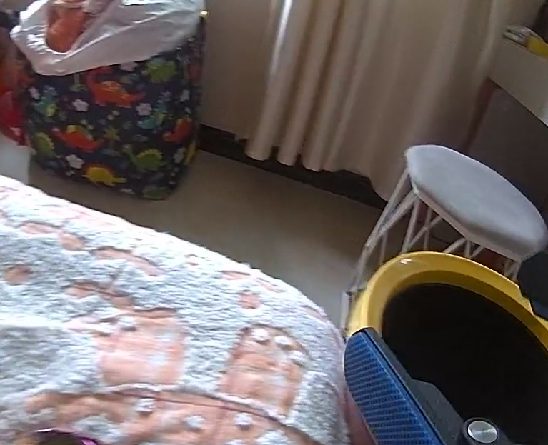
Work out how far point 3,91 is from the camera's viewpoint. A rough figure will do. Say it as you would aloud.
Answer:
one hundred thirty centimetres
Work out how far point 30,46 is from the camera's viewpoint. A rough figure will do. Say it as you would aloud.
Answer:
eighty-six centimetres
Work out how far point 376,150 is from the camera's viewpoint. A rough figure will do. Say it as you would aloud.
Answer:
one hundred thirty-eight centimetres
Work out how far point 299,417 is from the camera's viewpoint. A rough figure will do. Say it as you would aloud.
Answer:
twenty-five centimetres
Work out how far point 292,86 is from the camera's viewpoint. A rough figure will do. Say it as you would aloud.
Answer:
one hundred twenty-three centimetres
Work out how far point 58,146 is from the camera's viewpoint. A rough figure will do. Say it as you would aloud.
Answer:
one hundred eight centimetres
